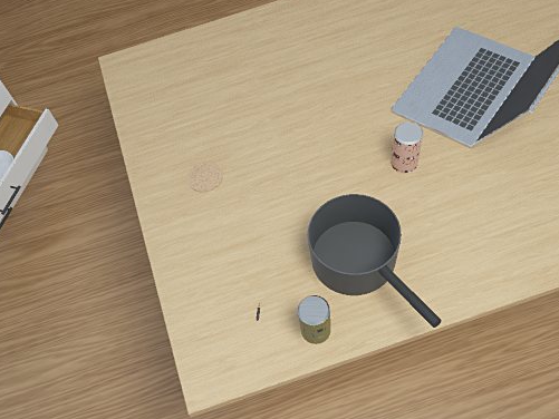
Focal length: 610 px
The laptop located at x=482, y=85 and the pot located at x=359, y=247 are 0.6 m apart.
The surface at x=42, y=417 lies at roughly 1.9 m from the camera.
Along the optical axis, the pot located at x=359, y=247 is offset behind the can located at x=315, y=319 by 0.2 m.
